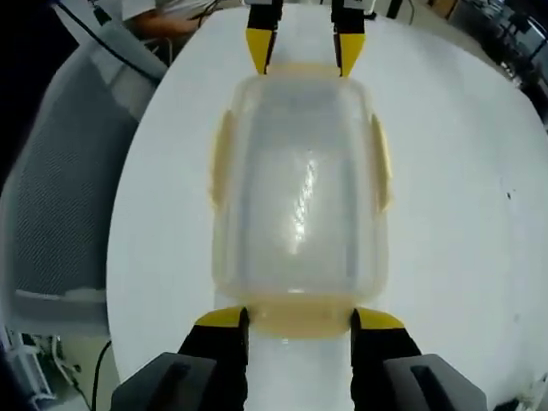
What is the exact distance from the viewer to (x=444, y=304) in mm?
154

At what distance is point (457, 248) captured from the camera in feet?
0.555

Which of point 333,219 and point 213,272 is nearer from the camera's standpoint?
point 333,219

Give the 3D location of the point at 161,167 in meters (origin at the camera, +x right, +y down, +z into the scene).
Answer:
(-0.134, -0.046, 0.224)

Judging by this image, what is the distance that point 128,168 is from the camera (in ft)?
0.759

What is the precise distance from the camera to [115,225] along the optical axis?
0.692 feet

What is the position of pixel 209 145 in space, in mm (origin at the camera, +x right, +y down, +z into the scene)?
(-73, -68, 225)

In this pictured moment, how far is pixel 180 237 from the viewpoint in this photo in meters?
0.198

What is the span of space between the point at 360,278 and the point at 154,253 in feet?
0.668

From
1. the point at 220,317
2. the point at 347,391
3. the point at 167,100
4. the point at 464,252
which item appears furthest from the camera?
the point at 167,100

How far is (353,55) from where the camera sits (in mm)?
128

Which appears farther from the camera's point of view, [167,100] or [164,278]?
[167,100]

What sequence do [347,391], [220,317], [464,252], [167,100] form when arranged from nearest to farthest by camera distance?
[220,317], [347,391], [464,252], [167,100]

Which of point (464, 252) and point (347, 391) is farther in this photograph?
point (464, 252)

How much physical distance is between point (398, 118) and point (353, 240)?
0.586 ft

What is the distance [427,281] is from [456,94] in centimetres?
34.0

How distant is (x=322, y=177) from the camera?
17.9cm

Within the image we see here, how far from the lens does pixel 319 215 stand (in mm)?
168

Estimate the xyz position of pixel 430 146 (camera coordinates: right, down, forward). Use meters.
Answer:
(0.194, -0.078, 0.206)

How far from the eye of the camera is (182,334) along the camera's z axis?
0.560 ft

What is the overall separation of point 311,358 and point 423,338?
0.400 feet

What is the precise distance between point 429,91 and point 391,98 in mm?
96

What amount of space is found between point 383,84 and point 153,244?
35.8cm
